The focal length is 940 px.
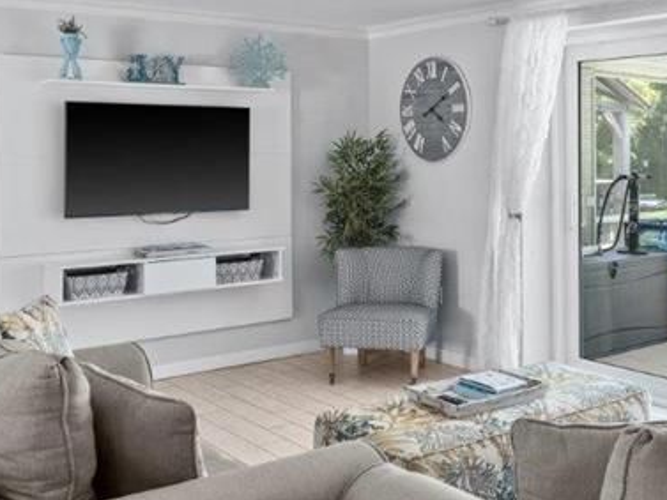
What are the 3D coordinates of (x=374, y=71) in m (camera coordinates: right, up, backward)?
(0.30, 1.26, -6.54)

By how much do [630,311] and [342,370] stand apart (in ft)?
6.00

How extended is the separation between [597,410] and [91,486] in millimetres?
2094

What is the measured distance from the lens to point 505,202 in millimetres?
5439

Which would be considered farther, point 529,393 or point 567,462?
point 529,393

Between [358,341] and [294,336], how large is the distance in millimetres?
946

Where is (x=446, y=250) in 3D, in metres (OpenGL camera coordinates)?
(0.74, 0.01, -6.03)

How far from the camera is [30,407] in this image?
1935mm

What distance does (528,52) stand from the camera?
521 centimetres

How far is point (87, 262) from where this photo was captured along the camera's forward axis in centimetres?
550

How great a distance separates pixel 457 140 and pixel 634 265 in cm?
140

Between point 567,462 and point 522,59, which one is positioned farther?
point 522,59

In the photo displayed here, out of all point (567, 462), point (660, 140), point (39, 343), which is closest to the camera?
point (567, 462)

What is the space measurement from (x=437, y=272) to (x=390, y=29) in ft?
5.65

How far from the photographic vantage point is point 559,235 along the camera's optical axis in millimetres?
5432

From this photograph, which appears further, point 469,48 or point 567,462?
point 469,48

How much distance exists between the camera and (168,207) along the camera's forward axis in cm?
576

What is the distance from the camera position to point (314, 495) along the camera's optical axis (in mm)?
2102

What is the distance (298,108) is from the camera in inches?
248

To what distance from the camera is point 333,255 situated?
6.37m

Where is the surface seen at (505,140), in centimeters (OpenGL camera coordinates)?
(101, 64, -540)

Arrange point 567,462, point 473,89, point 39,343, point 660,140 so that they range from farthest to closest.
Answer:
point 473,89
point 660,140
point 39,343
point 567,462

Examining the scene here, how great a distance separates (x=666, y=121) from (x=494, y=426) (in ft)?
7.56
